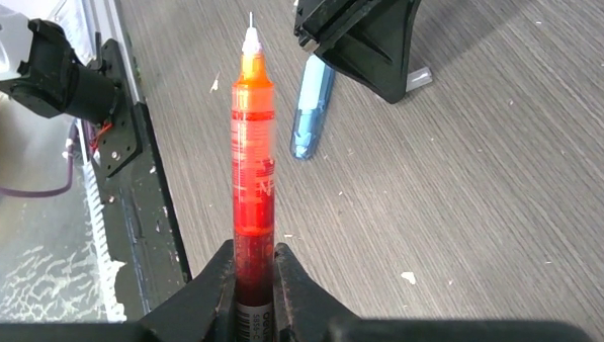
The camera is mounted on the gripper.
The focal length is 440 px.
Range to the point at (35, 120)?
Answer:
About 67.9 centimetres
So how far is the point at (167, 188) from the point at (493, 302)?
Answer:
About 33.3 centimetres
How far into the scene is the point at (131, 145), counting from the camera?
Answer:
About 50.0 centimetres
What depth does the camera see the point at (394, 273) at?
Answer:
About 30.6 centimetres
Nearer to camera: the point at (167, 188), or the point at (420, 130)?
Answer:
The point at (420, 130)
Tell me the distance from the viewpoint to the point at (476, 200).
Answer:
About 29.0 centimetres
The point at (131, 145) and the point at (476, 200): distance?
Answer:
About 37.9 centimetres
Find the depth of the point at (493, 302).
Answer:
About 26.9 centimetres
